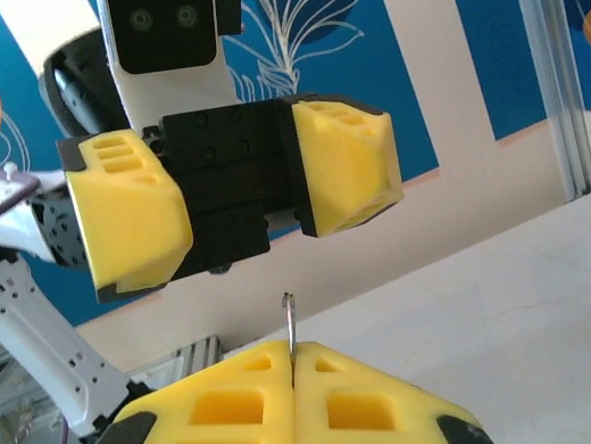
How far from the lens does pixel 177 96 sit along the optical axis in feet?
0.635

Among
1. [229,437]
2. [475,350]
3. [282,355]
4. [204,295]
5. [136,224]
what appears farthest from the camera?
[204,295]

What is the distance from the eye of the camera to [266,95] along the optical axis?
706 millimetres

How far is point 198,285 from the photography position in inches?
31.39

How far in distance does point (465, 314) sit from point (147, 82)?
1.821 ft

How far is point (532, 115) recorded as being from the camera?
77.1cm

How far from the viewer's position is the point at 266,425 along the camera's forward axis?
2.48 inches

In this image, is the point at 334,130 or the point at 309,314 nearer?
the point at 334,130

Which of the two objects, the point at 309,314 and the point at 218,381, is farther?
the point at 309,314

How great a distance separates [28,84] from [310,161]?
66.1 cm

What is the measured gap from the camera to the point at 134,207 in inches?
4.46

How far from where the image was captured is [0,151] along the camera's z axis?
69.0 cm

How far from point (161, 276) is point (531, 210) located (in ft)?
2.791

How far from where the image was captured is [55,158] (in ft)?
2.305

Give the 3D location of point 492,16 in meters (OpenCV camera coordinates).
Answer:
(0.319, -0.332, 0.708)

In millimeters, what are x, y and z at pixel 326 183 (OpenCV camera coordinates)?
(12, -15, 175)

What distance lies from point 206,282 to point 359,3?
52.9 centimetres

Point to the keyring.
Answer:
[289, 323]
